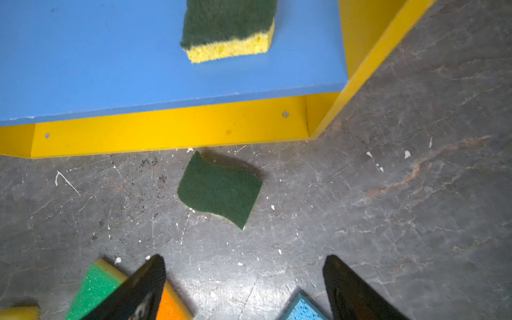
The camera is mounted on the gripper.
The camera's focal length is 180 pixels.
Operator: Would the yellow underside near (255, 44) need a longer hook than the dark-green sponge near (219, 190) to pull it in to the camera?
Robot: no
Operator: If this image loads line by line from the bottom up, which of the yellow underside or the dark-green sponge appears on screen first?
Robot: the dark-green sponge
